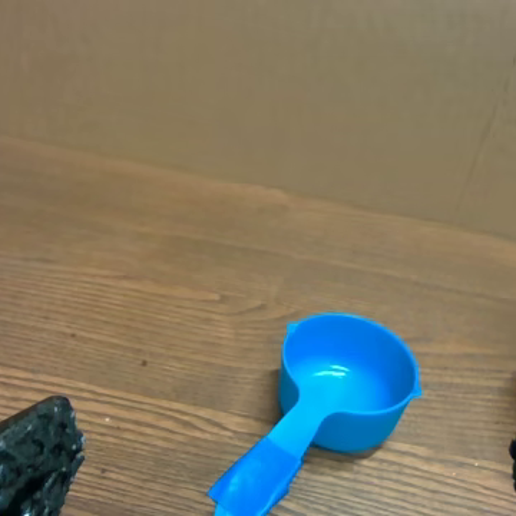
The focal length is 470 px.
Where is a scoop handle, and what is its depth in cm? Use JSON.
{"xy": [247, 489], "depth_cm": 20.5}
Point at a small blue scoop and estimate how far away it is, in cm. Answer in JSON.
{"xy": [350, 387], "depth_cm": 32.4}
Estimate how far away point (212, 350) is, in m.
0.342
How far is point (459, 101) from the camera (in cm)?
55.2
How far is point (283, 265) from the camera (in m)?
0.458
